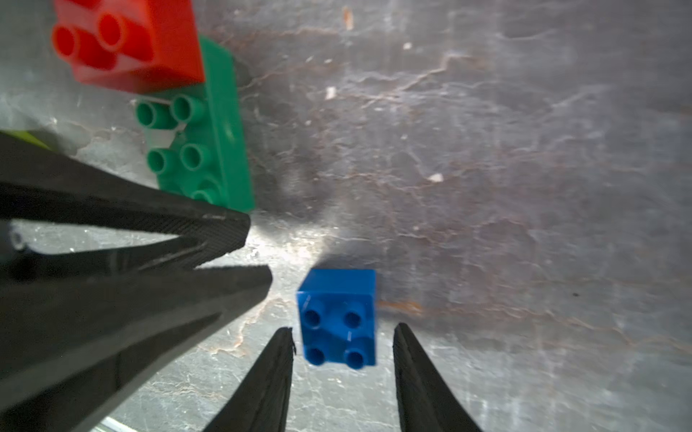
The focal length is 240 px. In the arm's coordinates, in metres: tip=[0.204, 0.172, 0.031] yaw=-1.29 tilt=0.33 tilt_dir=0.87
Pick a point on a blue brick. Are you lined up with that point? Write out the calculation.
Blue brick: at (336, 317)
Going straight down, the gripper lands at: (343, 345)
Error right in the image ~ -0.003 m
Error up in the image ~ 0.010 m
Image right, in the arm's axes = (cos(yaw), sin(yaw)) = (cos(-1.29), sin(-1.29)) = (0.277, -0.961)
Image up, in the arm's axes = (-sin(yaw), cos(yaw)) = (0.961, 0.277)
Move = error right * image right + error up * image up = -0.003 * (0.277, -0.961) + 0.010 * (0.961, 0.277) = (0.009, 0.006) m
Goal = tip + move = (0.204, 0.172) + (0.009, 0.006) = (0.213, 0.178) m
Length of the move = sqrt(0.009**2 + 0.006**2) = 0.011 m
Lined up (within 0.02 m)? 0.011 < 0.02, so yes
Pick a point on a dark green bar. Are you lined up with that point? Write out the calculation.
Dark green bar: at (221, 131)
Going straight down, the gripper lands at: (343, 345)
Error right in the image ~ -0.049 m
Error up in the image ~ 0.078 m
Image right, in the arm's axes = (cos(yaw), sin(yaw)) = (cos(-1.29), sin(-1.29)) = (0.277, -0.961)
Image up, in the arm's axes = (-sin(yaw), cos(yaw)) = (0.961, 0.277)
Move = error right * image right + error up * image up = -0.049 * (0.277, -0.961) + 0.078 * (0.961, 0.277) = (0.061, 0.069) m
Goal = tip + move = (0.204, 0.172) + (0.061, 0.069) = (0.265, 0.241) m
Length of the move = sqrt(0.061**2 + 0.069**2) = 0.092 m
Lined up (within 0.02 m)? 0.092 >= 0.02, so no
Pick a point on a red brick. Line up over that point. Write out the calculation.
Red brick: at (131, 45)
Going straight down, the gripper lands at: (343, 345)
Error right in the image ~ -0.056 m
Error up in the image ~ 0.096 m
Image right, in the arm's axes = (cos(yaw), sin(yaw)) = (cos(-1.29), sin(-1.29)) = (0.277, -0.961)
Image up, in the arm's axes = (-sin(yaw), cos(yaw)) = (0.961, 0.277)
Move = error right * image right + error up * image up = -0.056 * (0.277, -0.961) + 0.096 * (0.961, 0.277) = (0.077, 0.080) m
Goal = tip + move = (0.204, 0.172) + (0.077, 0.080) = (0.281, 0.252) m
Length of the move = sqrt(0.077**2 + 0.080**2) = 0.111 m
Lined up already (within 0.02 m)? 0.111 >= 0.02, so no
